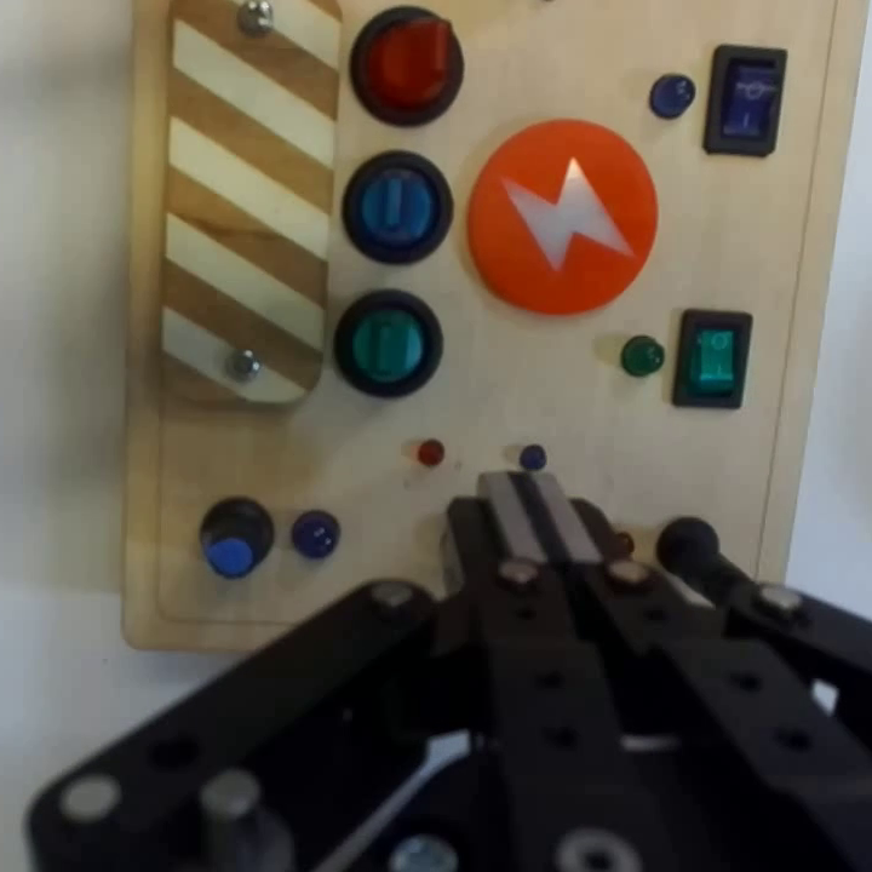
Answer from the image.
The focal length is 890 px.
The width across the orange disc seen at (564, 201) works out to 4 cm.
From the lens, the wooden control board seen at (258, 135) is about 17 cm away.
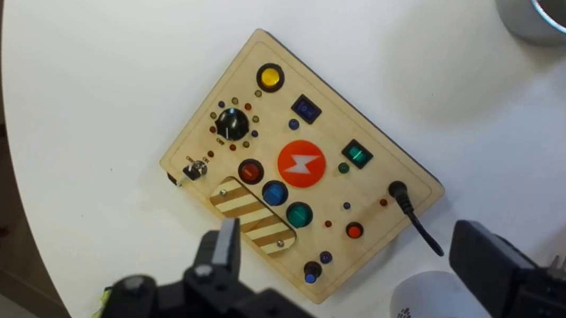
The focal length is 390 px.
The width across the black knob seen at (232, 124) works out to 3 cm.
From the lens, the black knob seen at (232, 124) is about 32 cm away.
